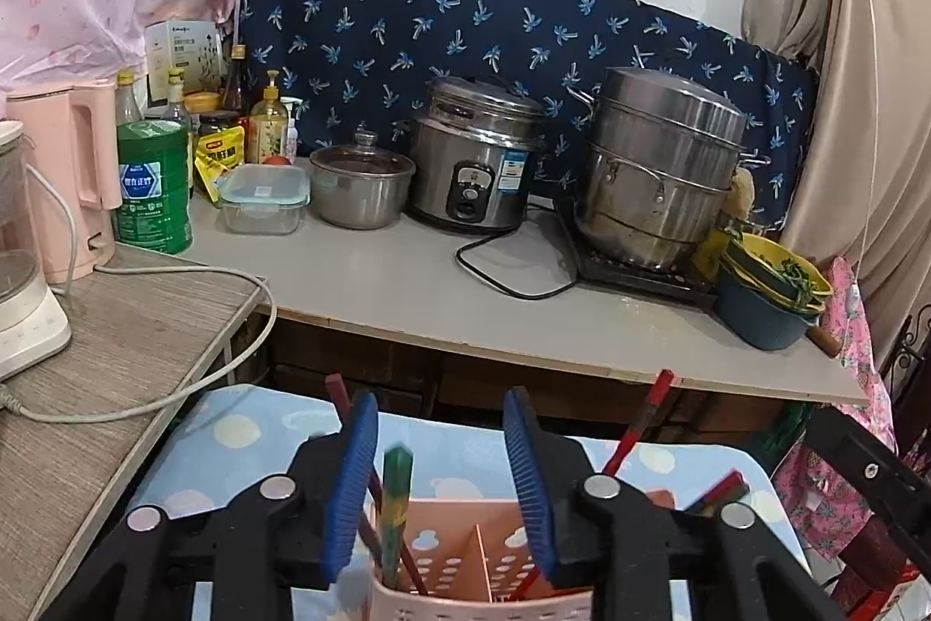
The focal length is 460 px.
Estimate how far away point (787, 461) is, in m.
0.72
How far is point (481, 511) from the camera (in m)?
0.23
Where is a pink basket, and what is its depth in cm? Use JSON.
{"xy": [472, 552], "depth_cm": 23.9}
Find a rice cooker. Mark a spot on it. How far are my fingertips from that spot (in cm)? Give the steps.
Where the fingertips would meet: pixel (438, 399), depth: about 13.1 cm
Rice cooker: pixel (476, 143), depth: about 74.8 cm
Forward = object depth - fingertip depth = 74.8 - 13.1 = 61.7 cm
Right of the fingertips: about 6.3 cm
Down from the fingertips: about -26.2 cm
Distance = sqrt(forward^2 + right^2 + down^2) = sqrt(61.7^2 + 6.3^2 + (-26.2)^2) = 67.3 cm
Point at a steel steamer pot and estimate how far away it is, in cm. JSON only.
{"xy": [663, 143], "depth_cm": 62.9}
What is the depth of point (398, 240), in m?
0.78
